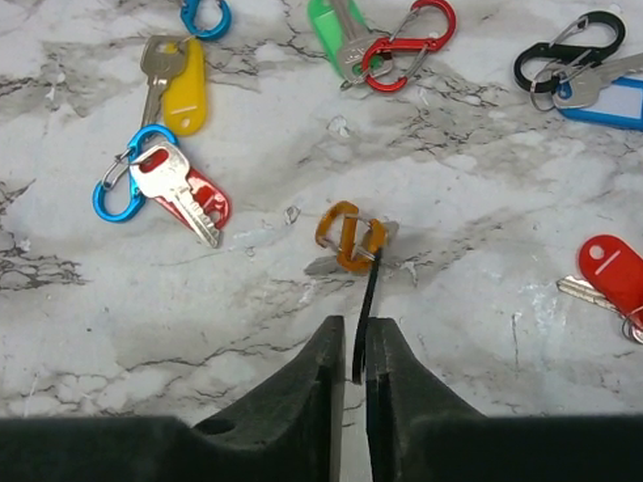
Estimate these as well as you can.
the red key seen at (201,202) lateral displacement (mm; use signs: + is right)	-73
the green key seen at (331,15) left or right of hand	left
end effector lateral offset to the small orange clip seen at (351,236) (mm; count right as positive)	-5
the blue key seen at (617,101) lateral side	right
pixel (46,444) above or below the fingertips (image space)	below
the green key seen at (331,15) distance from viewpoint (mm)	238
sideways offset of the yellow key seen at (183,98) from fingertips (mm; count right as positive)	-83
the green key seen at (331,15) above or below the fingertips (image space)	above
